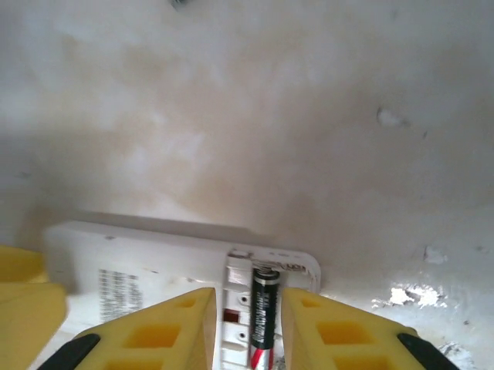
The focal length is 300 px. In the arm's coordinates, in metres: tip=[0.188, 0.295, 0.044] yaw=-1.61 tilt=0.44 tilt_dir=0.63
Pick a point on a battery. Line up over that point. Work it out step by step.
Battery: pixel (263, 297)
Where the gripper would land: (266, 273)
Offset right in the image ≈ -0.001 m
Offset up in the image ≈ -0.009 m
Image right, in the arm's axes = (cos(yaw), sin(yaw)) = (cos(-1.61), sin(-1.61)) = (-0.039, -0.999)
Image up, in the arm's axes = (-sin(yaw), cos(yaw)) = (0.999, -0.039)
Move = offset right * image right + offset up * image up = -0.001 * (-0.039, -0.999) + (-0.009) * (0.999, -0.039) = (-0.009, 0.001) m
New position = tip + move = (0.188, 0.295) + (-0.009, 0.001) = (0.179, 0.296) m
Length of the move = sqrt((-0.009)^2 + 0.001^2) = 0.009 m
Already lined up (within 0.02 m)? 0.009 < 0.02, so yes
